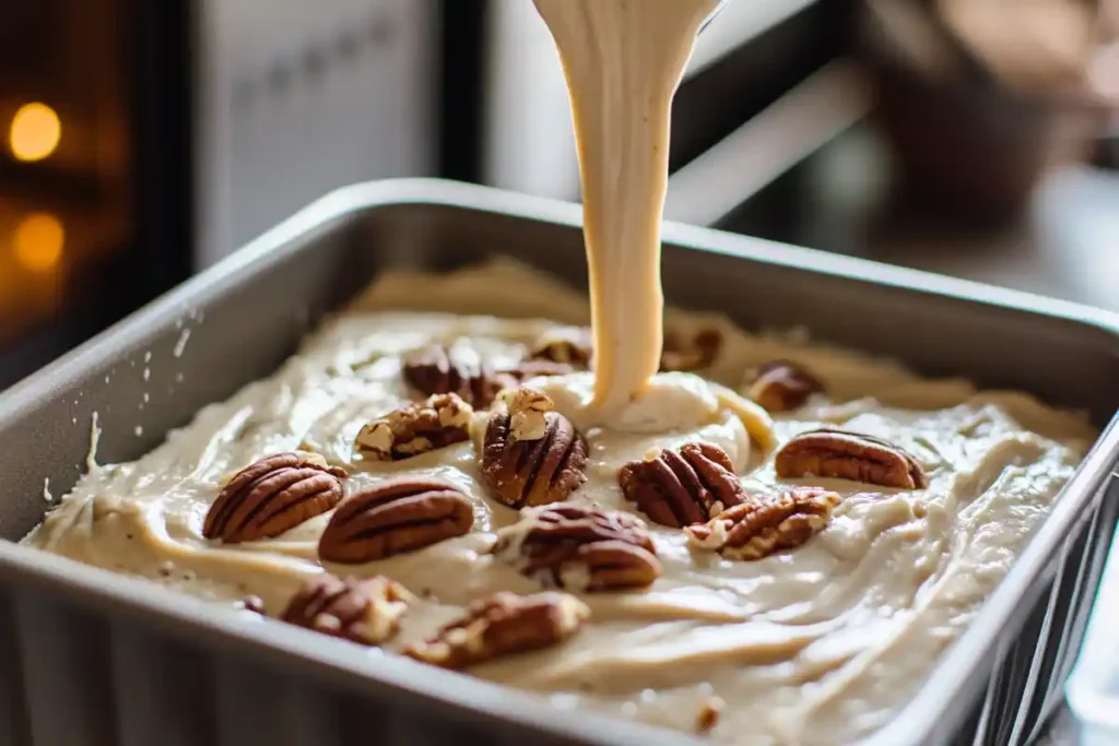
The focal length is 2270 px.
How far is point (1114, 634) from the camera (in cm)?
48.3
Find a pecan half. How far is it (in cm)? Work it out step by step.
Position in the image: (503, 630)
Edge pixels: (407, 654), (588, 607)
Span in pixels = √((588 - 407)² + (654 - 607)²) = 187 px
Real span ≈ 3.4 cm
Depth = focal length × real span / span in pixels = 2270 × 3.4 / 187 = 41.3 cm
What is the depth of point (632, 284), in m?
0.498
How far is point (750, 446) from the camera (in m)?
0.508
